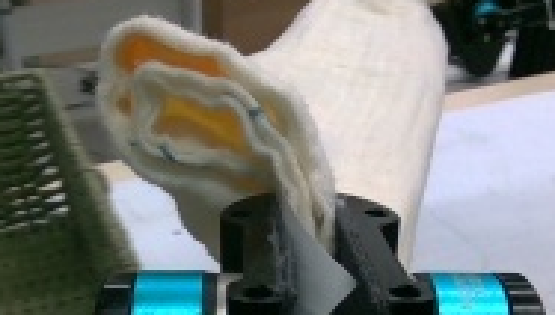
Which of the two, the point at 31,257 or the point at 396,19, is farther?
the point at 31,257

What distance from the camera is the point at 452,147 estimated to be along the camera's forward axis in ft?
2.006

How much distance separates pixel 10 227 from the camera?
44.8 centimetres

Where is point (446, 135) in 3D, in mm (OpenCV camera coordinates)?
(161, -20, 633)

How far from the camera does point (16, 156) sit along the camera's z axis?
434mm

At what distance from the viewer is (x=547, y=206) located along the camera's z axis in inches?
20.51

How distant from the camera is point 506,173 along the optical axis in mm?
567

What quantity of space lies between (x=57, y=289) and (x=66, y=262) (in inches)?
1.11

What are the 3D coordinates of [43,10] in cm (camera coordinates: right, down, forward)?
(-67.6, -42.0, 186.1)

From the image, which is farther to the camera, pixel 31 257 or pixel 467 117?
pixel 467 117

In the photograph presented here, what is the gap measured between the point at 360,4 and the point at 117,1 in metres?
1.812

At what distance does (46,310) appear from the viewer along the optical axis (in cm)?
38.2

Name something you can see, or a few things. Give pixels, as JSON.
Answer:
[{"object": "cloth", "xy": [310, 117]}]

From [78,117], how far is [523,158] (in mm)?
1893

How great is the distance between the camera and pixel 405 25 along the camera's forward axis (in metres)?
0.291

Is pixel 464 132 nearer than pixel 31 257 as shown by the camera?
No

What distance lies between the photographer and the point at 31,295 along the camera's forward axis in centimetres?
39.2

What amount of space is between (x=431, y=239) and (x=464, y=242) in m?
0.023
